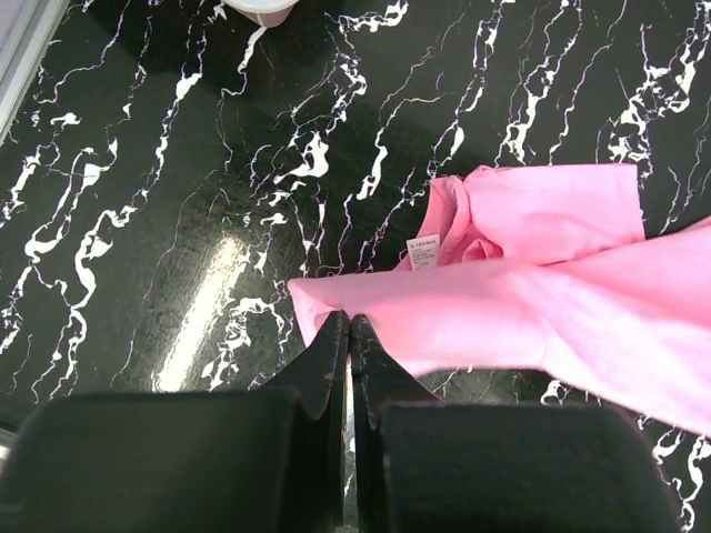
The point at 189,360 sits 37.4 centimetres from the camera.
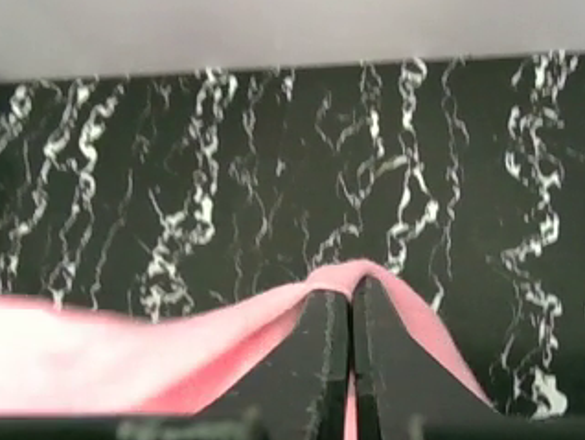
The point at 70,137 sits 80.7 centimetres from the camera.
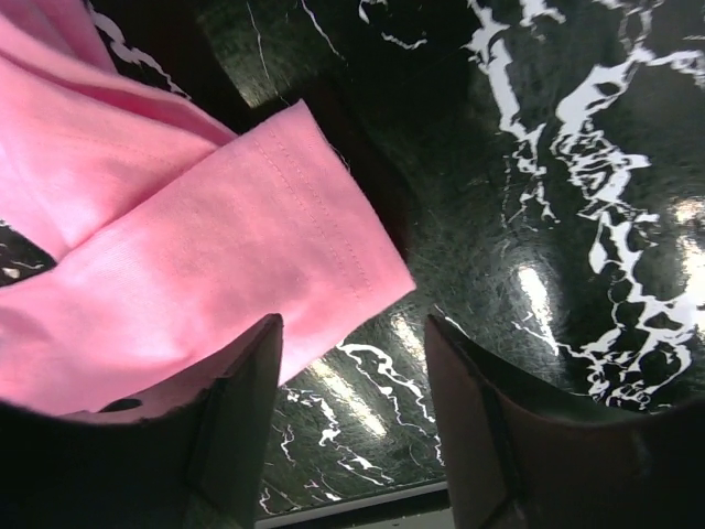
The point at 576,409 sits 7.0 centimetres from the camera.
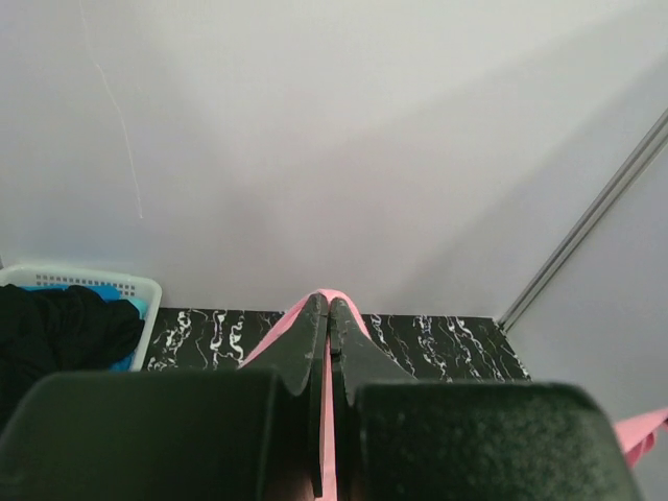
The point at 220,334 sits 84.5 centimetres from the camera.
